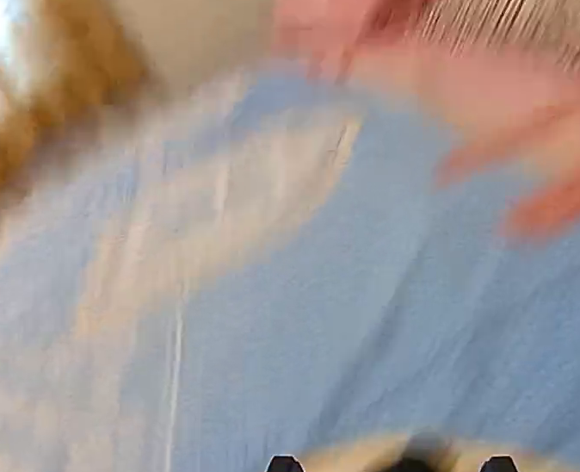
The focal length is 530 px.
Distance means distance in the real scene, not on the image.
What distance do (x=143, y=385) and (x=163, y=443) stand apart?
0.075 meters

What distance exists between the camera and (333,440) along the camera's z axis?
19.9cm

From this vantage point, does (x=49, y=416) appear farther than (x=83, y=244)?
No

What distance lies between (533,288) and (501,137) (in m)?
0.194

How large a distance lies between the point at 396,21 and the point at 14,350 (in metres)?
0.798

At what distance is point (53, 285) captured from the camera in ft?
2.130

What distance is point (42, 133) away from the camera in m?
2.076

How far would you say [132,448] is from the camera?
0.289 meters

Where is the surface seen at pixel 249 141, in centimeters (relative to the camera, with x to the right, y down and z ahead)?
(-5.5, -12.6, 70.3)

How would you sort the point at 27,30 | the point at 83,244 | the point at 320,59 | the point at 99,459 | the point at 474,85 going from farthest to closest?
the point at 27,30 > the point at 320,59 > the point at 83,244 > the point at 474,85 > the point at 99,459

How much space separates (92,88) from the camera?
81.42 inches

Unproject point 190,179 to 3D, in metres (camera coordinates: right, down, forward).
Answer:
(-0.132, -0.076, 0.693)

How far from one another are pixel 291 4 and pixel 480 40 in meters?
0.649

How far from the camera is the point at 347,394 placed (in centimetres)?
21.8

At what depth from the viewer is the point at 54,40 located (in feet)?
6.424

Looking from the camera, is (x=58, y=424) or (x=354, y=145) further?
(x=354, y=145)

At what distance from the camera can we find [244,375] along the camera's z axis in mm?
283

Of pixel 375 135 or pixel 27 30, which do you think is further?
pixel 27 30

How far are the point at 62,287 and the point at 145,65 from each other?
1.725m

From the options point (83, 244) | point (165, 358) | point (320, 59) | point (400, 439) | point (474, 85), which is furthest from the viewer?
point (320, 59)

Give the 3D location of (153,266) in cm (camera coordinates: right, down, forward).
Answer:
(-13.4, 2.6, 51.0)

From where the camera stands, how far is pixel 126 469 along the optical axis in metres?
0.273

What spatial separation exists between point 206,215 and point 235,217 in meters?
0.060
